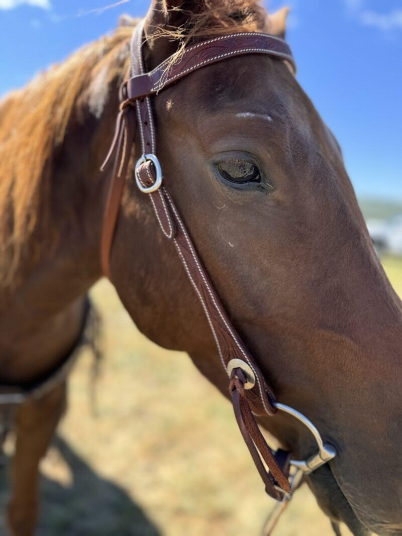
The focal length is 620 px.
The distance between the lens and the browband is 24.5 inches.
